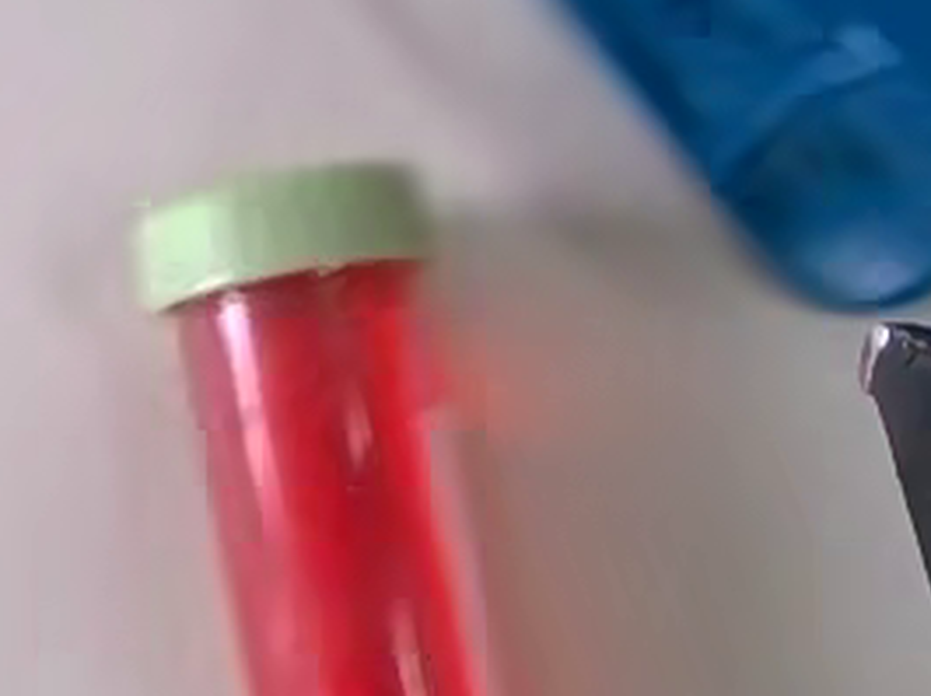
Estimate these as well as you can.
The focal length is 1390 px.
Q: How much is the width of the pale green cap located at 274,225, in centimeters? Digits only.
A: 1.2
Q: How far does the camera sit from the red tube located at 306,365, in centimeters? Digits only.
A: 16.1
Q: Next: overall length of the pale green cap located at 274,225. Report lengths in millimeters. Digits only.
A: 35
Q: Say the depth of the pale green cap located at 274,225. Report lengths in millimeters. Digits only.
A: 160
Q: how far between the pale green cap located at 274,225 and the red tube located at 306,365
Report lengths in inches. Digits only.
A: 0.7
